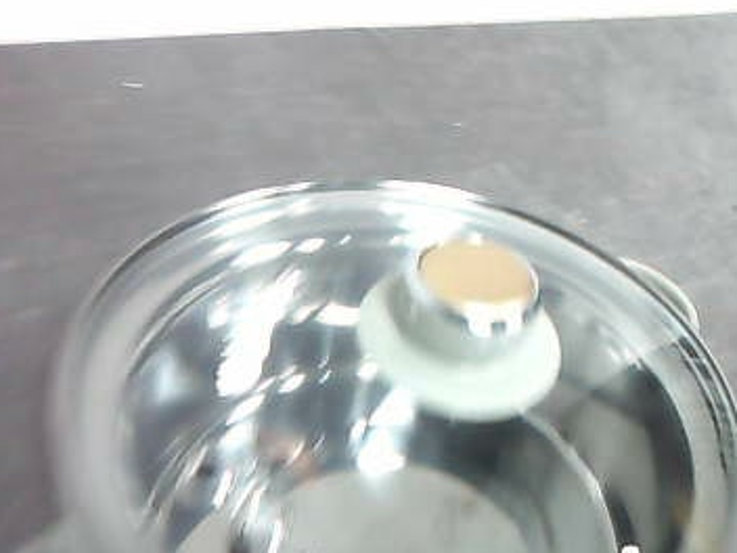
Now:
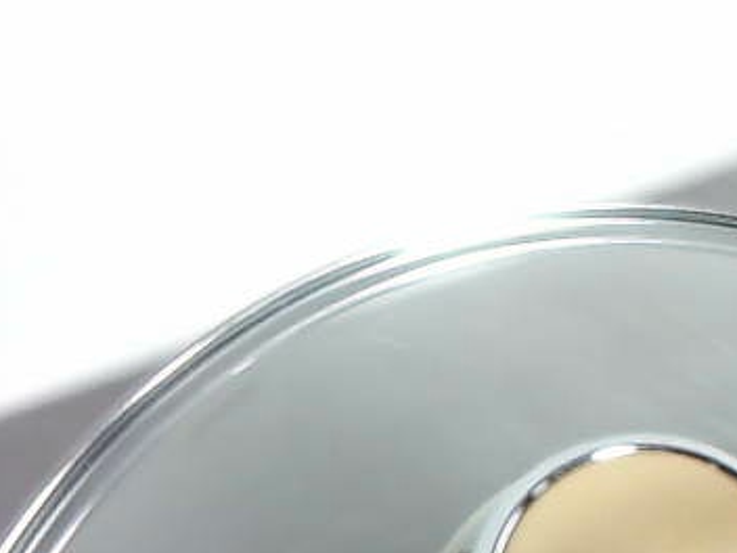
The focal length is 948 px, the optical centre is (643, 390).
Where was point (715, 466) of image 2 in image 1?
moved
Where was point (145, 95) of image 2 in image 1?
out of view
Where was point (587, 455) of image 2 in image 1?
moved
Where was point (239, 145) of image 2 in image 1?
out of view
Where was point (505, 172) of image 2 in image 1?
out of view
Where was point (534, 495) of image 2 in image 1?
moved
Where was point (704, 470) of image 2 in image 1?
moved
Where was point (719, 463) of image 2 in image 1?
moved
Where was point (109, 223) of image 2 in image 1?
out of view
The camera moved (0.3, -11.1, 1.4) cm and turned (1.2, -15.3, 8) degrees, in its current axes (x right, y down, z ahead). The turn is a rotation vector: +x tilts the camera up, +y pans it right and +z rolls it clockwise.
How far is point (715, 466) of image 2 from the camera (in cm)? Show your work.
Match in image 1: it moved, so can't triangulate
Estimated depth ~ 11.9 cm
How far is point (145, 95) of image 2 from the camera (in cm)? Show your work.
Match in image 1: out of view, so can't triangulate
Estimated depth ~ 54.9 cm
